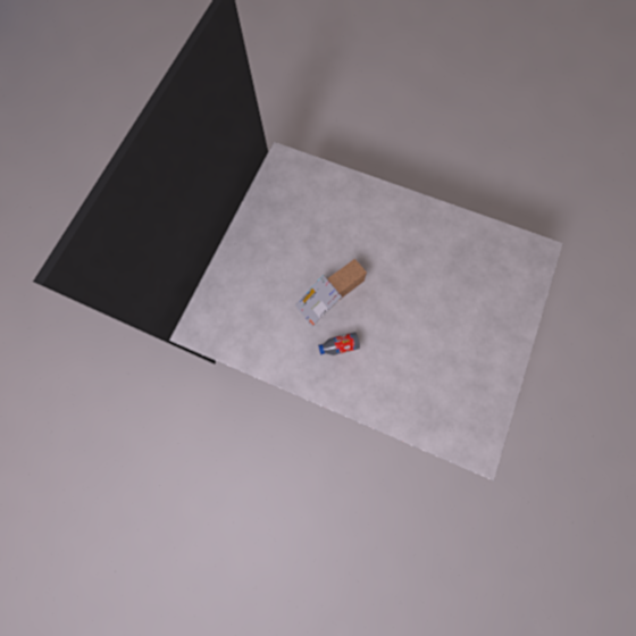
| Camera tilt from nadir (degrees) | 15 |
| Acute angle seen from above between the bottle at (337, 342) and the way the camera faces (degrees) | 81 |
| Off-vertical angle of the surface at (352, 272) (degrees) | 90 |
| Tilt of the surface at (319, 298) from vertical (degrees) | 54 |
